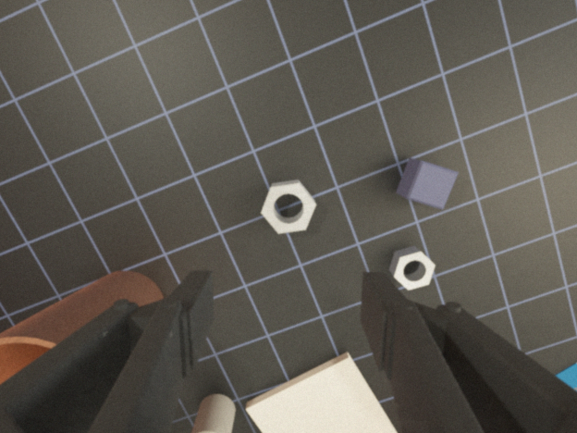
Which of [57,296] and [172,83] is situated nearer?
[172,83]

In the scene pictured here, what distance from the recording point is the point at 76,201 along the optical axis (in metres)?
0.26

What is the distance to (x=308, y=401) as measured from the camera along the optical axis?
29.0 centimetres

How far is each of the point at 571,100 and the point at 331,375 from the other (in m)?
0.26

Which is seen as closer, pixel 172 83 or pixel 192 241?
pixel 172 83

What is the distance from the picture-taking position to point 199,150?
0.825ft

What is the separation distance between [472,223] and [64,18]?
0.31 metres

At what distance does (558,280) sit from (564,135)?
0.352ft

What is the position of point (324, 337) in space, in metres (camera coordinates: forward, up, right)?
(0.285, -0.094, 0.028)

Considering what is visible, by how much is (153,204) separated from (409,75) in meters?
0.20

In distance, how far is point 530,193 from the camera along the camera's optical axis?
259mm

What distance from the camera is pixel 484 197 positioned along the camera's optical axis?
0.26 metres

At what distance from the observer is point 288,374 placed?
0.962ft

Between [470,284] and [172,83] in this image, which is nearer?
[172,83]

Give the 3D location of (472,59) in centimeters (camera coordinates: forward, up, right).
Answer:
(23.8, 10.2, 12.0)

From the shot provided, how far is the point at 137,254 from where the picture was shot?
0.27m

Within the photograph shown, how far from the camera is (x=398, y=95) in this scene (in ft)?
0.80
